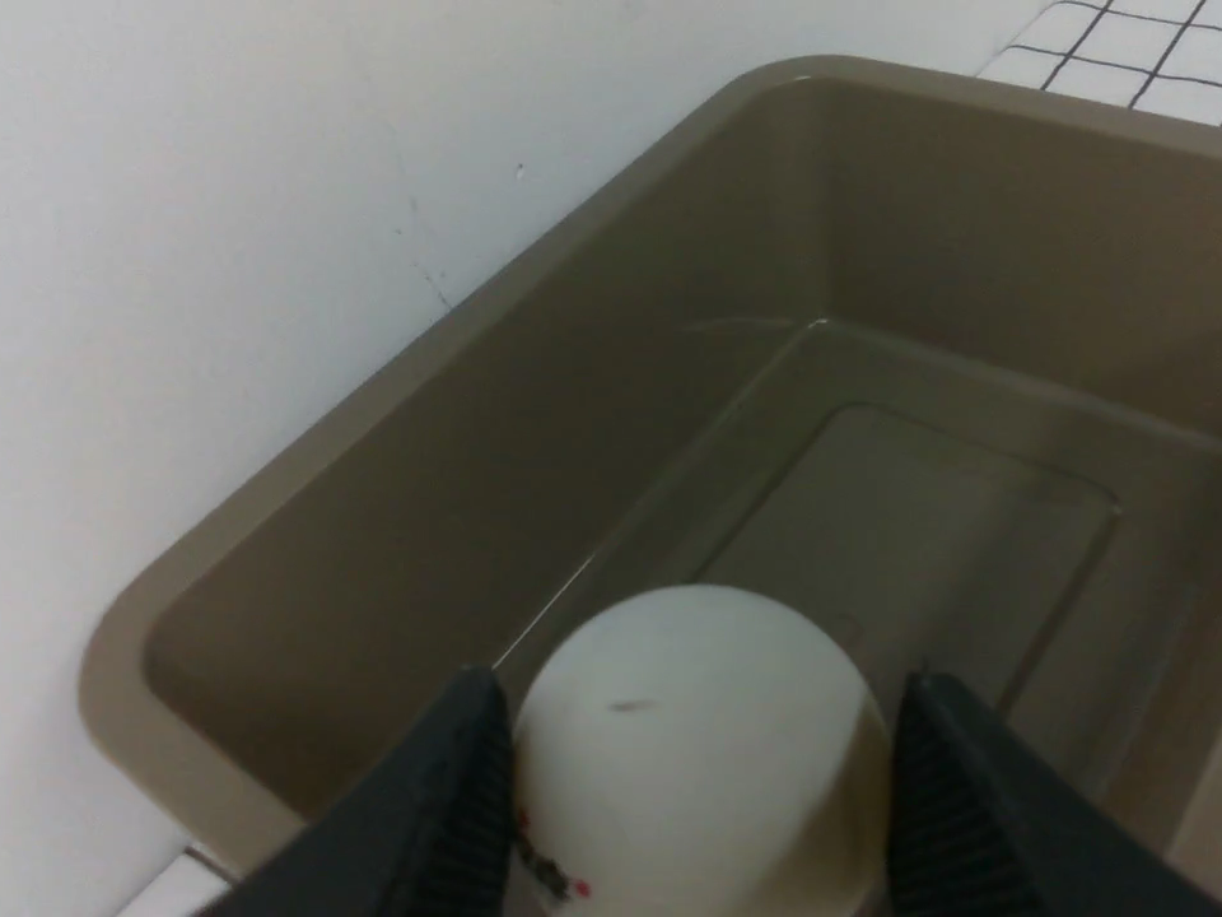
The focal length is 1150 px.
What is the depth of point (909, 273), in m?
0.417
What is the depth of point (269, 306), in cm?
27.3
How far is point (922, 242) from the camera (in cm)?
40.6
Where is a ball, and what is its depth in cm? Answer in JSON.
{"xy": [699, 724], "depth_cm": 10.2}
